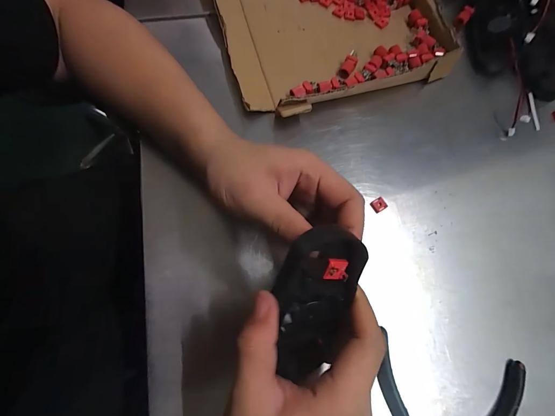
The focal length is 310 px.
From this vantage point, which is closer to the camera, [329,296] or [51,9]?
[329,296]

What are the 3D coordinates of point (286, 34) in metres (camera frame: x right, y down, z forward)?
(0.012, -0.216, 0.383)

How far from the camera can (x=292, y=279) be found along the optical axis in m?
0.173

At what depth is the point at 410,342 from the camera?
10.69 inches

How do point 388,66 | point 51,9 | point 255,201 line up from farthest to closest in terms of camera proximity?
point 388,66
point 51,9
point 255,201

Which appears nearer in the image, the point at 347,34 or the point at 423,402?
the point at 423,402

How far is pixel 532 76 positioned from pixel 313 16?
0.274m

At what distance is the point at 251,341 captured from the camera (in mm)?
165

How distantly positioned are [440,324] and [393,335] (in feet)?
0.162

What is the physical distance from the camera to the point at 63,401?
1.258 feet

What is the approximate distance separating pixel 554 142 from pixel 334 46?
0.935ft

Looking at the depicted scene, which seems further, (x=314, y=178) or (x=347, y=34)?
(x=347, y=34)

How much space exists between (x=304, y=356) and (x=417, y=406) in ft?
0.407

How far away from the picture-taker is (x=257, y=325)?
16.6 cm

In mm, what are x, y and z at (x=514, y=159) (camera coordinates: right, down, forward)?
(296, -60, 384)

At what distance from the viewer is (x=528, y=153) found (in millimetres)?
375

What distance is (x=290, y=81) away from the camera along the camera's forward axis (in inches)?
15.15

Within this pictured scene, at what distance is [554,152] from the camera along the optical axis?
0.362m

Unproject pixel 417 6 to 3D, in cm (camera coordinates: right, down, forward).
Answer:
(17.8, -25.7, 39.2)

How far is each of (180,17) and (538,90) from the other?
45.0 cm

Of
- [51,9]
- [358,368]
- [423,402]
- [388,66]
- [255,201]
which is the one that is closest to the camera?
[358,368]

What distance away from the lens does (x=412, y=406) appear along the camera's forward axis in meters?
0.254

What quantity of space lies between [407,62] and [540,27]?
0.524ft
